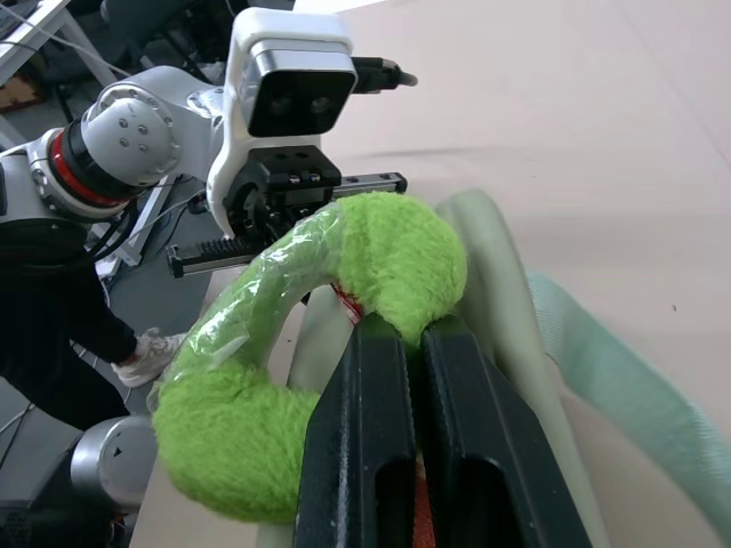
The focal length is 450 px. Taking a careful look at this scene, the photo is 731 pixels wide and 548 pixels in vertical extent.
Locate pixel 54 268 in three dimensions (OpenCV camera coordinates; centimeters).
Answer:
(-21.4, -0.4, 31.2)

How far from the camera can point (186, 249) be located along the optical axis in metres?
0.193

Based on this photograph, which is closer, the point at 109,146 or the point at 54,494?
the point at 109,146

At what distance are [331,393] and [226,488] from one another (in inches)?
1.11

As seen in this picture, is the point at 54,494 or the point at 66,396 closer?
the point at 54,494

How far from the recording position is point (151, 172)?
0.878 feet

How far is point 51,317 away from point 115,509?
634 mm

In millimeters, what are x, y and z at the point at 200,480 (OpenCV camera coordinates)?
(-28, 36, 79)

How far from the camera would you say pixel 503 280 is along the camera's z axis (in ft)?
0.368

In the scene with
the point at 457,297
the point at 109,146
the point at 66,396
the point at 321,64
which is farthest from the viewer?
the point at 66,396

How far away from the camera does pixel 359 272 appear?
93 millimetres

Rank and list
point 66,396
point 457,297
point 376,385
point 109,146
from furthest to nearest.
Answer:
point 66,396 > point 109,146 > point 457,297 > point 376,385

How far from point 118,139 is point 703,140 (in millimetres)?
394

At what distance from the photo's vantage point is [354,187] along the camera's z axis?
21.2 cm

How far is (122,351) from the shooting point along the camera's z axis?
110.3cm

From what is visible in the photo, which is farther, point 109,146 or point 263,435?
point 109,146

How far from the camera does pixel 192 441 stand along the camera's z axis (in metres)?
0.081

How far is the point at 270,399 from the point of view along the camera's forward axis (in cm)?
8.7

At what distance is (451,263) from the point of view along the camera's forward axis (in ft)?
0.300

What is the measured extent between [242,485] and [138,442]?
39.1 cm

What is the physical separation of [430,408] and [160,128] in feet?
0.782

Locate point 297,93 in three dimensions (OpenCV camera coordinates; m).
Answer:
(-0.023, -0.068, 0.169)
